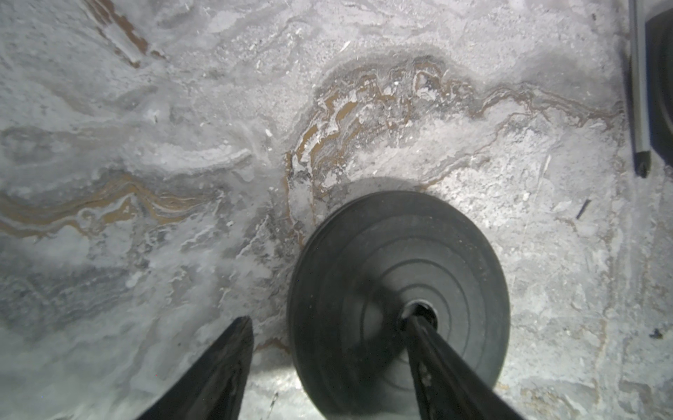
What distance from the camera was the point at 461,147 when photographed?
0.13 metres

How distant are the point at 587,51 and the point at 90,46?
0.28m

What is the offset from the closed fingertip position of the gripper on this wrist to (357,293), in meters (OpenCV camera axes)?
(0.011, -0.013, 0.003)

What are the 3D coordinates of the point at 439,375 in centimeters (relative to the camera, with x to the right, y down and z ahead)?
(3.2, 5.0, 7.0)

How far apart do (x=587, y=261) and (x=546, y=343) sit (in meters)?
0.05

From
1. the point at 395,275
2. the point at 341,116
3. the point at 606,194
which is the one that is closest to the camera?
the point at 395,275

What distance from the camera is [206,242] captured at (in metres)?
0.11

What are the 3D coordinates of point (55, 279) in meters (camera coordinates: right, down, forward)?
(-0.117, 0.032, 0.100)

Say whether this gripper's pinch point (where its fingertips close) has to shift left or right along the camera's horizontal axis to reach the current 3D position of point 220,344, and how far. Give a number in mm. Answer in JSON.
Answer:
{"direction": "left", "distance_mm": 36}

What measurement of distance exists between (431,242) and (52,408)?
171 mm

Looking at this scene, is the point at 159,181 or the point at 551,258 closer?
the point at 159,181

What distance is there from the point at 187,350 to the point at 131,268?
0.139 ft

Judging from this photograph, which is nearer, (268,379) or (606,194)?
(268,379)

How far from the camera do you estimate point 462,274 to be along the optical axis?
0.11 metres

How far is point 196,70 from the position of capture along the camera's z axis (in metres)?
0.11

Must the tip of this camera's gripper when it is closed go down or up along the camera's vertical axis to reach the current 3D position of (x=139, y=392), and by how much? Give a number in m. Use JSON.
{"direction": "down", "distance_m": 0.029}

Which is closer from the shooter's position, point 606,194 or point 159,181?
point 159,181

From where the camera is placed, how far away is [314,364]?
0.320 feet

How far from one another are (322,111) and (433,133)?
0.205 feet

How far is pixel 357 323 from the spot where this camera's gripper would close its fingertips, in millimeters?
11

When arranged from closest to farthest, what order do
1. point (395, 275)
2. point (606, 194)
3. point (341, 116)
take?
point (395, 275) → point (341, 116) → point (606, 194)

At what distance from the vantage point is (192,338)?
0.11 meters

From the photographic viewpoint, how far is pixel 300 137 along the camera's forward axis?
119 millimetres

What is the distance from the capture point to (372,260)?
0.331ft

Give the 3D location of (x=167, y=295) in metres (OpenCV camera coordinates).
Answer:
(-0.074, 0.041, 0.106)

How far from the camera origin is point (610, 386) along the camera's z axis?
13.9 cm

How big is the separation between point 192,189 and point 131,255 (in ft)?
0.12
